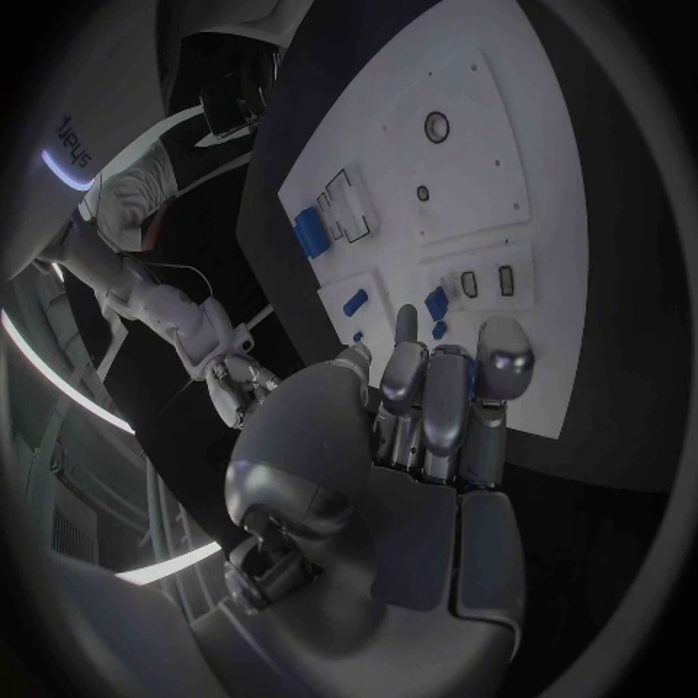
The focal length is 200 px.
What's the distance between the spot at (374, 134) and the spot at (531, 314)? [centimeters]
roughly 20.3 centimeters
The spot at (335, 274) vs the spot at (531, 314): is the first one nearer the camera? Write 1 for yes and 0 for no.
0
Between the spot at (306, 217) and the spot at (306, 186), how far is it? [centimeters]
roughly 4.2 centimeters
